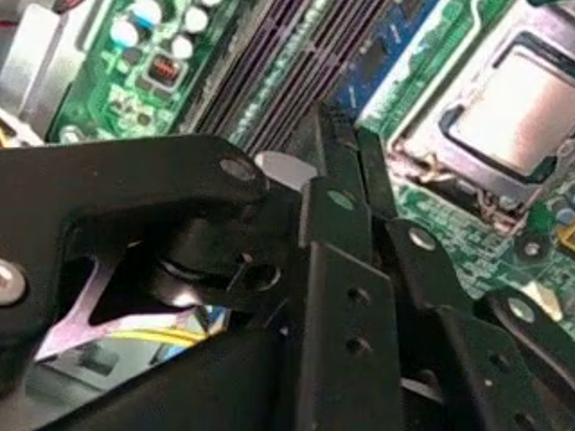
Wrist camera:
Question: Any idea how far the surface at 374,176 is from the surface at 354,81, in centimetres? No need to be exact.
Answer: 5 cm

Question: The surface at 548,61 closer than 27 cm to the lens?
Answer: Yes

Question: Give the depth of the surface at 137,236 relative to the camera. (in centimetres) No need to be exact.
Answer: 10 cm

